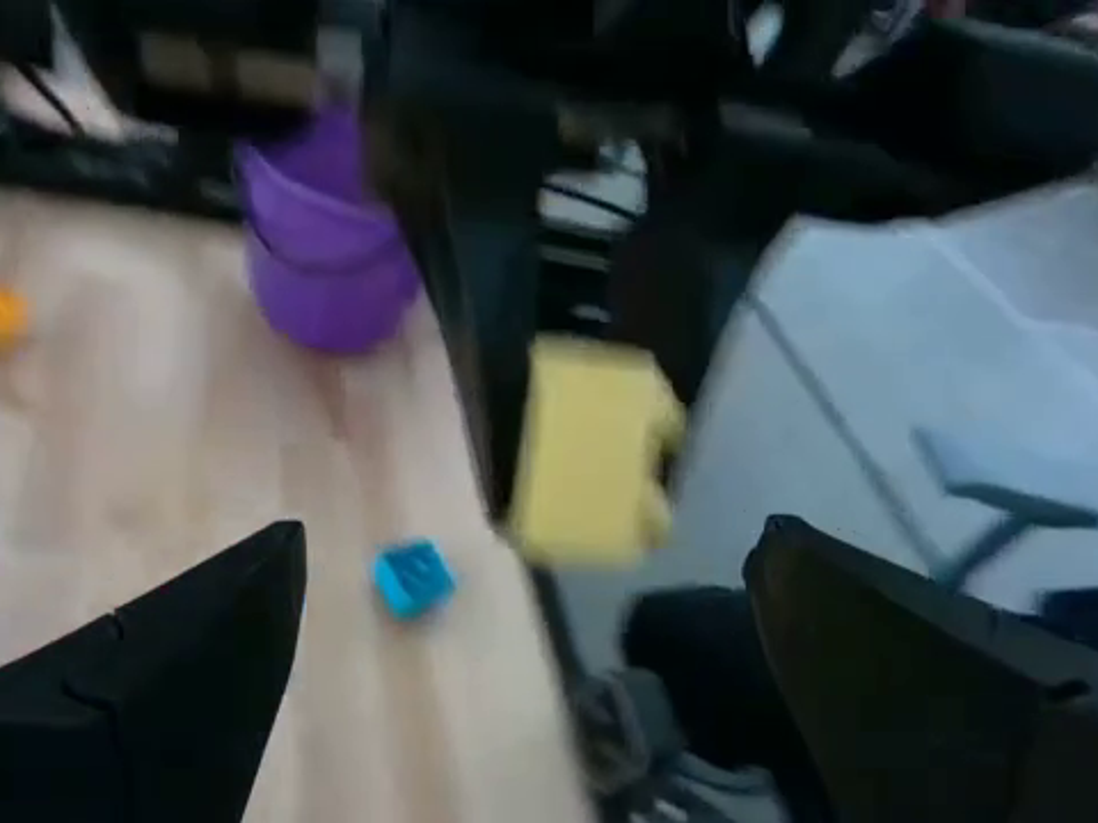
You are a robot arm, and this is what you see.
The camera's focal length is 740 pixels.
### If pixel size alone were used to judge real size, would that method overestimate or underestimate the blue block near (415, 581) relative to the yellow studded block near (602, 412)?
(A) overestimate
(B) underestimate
B

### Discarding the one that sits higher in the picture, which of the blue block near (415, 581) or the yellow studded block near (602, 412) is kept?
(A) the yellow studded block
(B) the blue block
B

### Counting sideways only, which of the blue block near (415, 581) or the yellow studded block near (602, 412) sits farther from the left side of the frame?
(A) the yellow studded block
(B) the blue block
A

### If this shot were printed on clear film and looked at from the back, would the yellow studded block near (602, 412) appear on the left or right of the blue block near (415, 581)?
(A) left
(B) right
A

